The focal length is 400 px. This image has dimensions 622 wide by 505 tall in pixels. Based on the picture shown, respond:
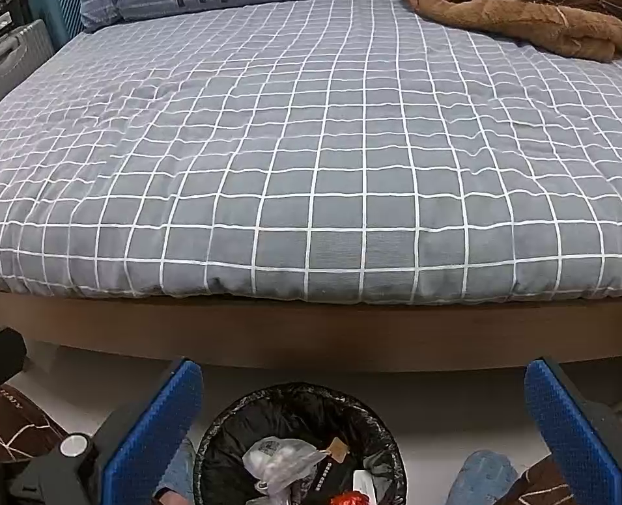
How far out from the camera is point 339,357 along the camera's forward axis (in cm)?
51.4

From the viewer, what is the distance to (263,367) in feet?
1.860

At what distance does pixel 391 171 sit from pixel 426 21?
59.1 centimetres

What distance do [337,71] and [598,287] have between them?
473 millimetres

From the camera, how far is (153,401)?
0.302 ft

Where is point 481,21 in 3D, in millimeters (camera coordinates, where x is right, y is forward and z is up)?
(334, 670, 480)

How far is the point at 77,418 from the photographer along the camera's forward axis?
796mm

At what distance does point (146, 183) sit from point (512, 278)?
1.322 ft

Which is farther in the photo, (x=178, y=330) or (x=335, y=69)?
(x=335, y=69)

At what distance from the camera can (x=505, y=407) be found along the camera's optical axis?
697 millimetres

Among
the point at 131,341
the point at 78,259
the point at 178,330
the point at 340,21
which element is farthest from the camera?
the point at 340,21

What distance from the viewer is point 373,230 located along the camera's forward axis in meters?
0.362

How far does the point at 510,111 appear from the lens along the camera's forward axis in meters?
0.471

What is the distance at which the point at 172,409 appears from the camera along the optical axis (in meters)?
0.097

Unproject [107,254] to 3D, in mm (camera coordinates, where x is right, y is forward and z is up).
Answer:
(-224, 402, -2)

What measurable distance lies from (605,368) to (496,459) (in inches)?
13.92

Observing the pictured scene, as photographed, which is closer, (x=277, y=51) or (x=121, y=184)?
(x=121, y=184)

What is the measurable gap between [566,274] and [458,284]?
0.110 metres

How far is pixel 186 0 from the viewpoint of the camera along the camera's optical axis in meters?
0.937

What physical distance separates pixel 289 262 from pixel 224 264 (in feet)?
0.206

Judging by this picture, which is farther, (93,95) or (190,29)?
(190,29)

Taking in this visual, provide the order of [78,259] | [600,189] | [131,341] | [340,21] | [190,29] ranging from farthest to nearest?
[190,29] → [340,21] → [131,341] → [78,259] → [600,189]

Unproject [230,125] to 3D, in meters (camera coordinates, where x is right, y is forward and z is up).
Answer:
(-0.108, 0.501, 0.164)
